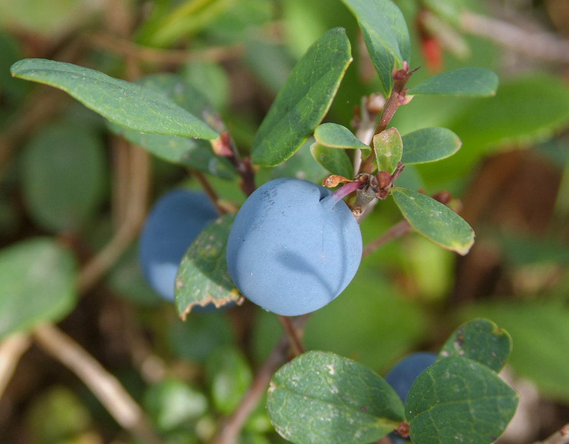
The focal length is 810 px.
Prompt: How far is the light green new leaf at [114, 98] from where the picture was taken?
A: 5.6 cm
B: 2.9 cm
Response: A: 5.6 cm

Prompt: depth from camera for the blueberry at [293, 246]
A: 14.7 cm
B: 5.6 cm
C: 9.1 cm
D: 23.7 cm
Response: B: 5.6 cm

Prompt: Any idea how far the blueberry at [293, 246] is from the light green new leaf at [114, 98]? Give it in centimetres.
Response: 1.6 cm

